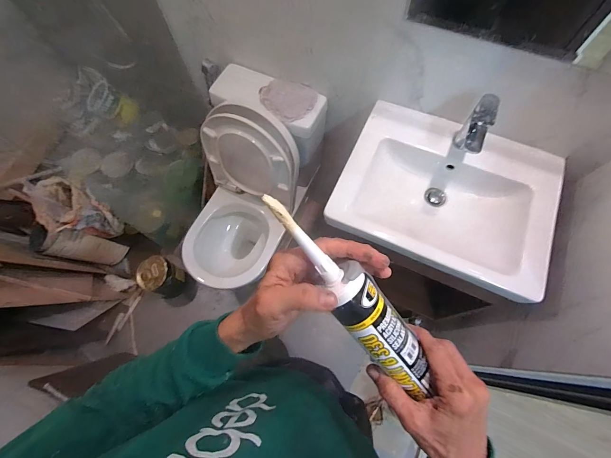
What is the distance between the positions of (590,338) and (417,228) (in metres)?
0.438

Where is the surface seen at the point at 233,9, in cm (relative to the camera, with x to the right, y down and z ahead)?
(-22.8, -69.0, 92.6)

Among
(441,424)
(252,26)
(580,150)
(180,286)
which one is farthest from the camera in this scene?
(180,286)

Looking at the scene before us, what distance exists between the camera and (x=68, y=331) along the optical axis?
4.375 feet

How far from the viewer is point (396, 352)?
287 mm

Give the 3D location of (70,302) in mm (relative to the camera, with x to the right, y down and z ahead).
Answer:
(-1045, 326, 1309)

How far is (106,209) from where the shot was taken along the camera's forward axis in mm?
1342

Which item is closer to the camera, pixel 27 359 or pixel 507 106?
pixel 507 106

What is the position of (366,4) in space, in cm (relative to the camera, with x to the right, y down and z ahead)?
(15.0, -54.9, 71.8)

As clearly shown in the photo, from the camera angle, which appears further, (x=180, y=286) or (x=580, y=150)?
(x=180, y=286)

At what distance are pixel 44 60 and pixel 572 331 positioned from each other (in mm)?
2289

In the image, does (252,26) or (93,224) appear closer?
(252,26)

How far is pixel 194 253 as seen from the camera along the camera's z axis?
1291mm

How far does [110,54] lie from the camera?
1361 mm

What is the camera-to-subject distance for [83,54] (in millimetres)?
1366

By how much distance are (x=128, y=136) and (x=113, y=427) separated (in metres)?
1.785

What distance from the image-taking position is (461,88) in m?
0.812

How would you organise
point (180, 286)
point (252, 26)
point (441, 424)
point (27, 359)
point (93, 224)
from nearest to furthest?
1. point (441, 424)
2. point (252, 26)
3. point (27, 359)
4. point (93, 224)
5. point (180, 286)

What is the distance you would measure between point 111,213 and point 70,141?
25.61 inches

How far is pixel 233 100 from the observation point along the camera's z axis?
1031 millimetres

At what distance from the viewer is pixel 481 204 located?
84.8cm

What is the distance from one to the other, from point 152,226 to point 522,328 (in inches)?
63.05

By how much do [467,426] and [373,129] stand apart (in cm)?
77.4
